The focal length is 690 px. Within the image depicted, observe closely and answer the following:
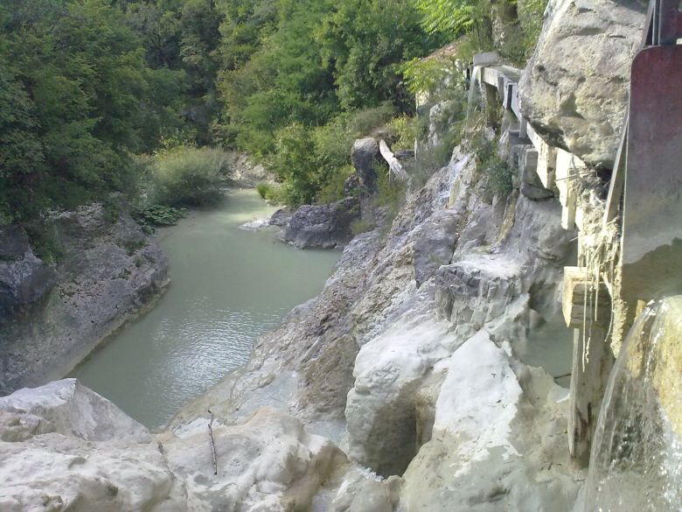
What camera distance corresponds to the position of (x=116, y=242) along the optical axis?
14.0 meters

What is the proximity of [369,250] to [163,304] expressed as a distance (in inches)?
161

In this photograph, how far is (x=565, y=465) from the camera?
4.49 metres

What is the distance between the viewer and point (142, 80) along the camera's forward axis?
1461 centimetres

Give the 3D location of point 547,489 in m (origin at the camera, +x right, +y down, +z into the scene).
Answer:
(1.29, 1.46, 4.33)

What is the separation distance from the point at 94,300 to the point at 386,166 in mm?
6880

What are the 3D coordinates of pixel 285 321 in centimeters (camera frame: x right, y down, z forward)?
(-93, 110, 1158)

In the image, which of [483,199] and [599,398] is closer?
[599,398]

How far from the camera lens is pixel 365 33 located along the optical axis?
18.4 meters

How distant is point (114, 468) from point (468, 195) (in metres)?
5.76

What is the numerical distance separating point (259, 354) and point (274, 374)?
1.14 m

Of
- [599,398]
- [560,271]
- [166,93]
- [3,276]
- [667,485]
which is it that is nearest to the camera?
[667,485]

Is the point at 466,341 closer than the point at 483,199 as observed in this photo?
Yes

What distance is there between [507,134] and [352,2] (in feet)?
40.8

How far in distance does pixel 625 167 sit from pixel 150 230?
50.3 feet

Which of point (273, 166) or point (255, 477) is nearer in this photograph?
point (255, 477)

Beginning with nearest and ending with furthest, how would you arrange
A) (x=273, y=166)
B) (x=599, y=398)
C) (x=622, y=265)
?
(x=622, y=265)
(x=599, y=398)
(x=273, y=166)

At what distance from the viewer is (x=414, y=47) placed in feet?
59.4

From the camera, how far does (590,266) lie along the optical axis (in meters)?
3.80

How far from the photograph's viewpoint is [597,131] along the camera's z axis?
3.78m

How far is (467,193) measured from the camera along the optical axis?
8.74 m

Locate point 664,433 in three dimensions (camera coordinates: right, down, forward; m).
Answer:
(1.39, 0.76, 2.98)

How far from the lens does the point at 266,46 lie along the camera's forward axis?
2581cm
